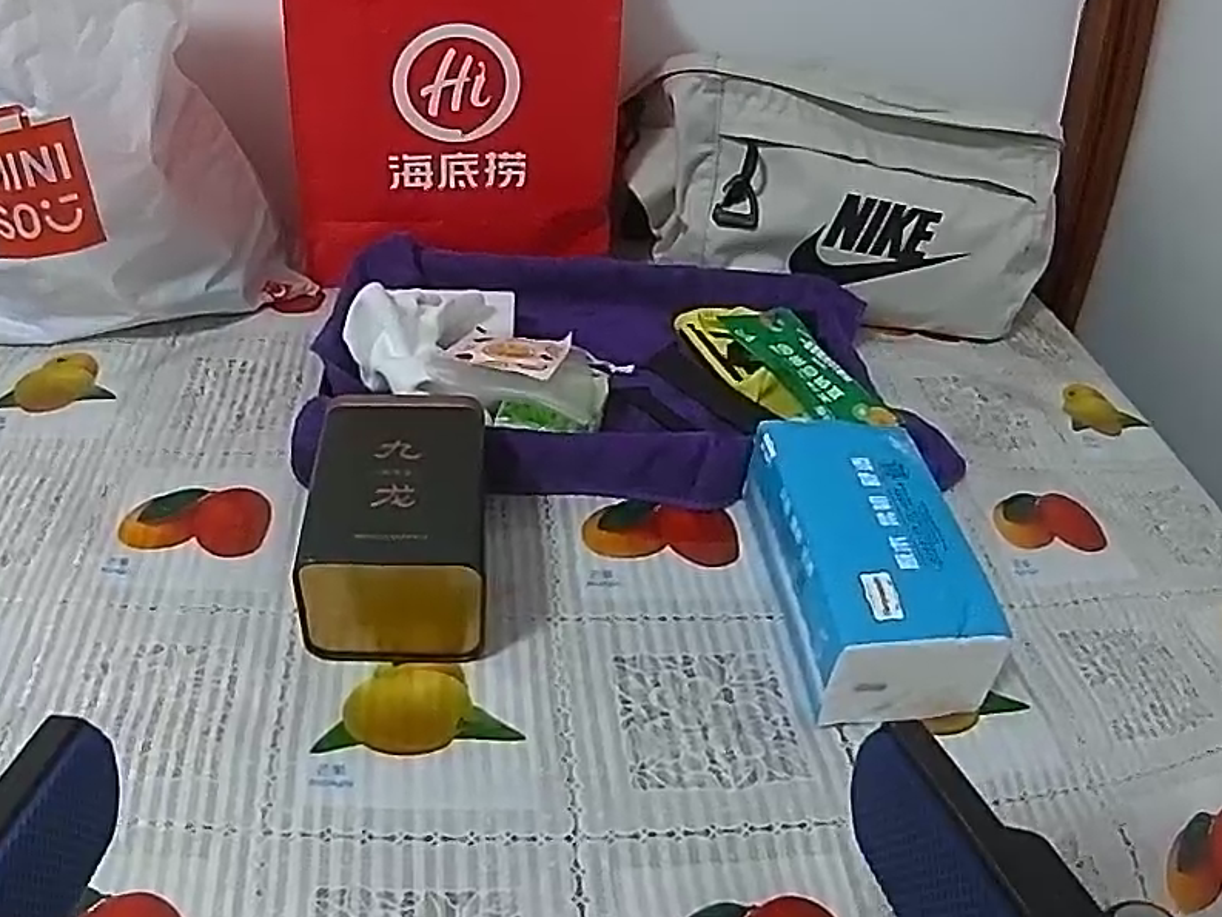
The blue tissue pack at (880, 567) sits 390 mm from the camera.
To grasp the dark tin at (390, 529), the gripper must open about 79 mm.
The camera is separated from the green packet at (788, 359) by 549 mm.
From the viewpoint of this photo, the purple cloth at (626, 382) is 593 mm away.
